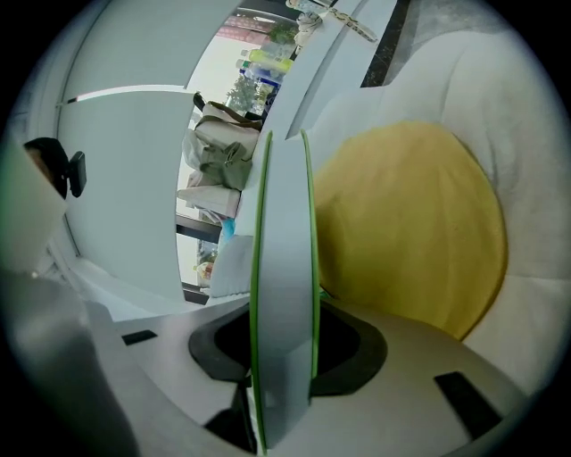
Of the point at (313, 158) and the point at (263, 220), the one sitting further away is the point at (313, 158).
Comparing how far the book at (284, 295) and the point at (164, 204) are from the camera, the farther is the point at (164, 204).
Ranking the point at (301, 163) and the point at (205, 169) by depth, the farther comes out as the point at (205, 169).
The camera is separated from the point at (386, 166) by 121 mm.
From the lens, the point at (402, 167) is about 104 mm away.
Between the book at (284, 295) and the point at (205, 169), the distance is 525 mm.
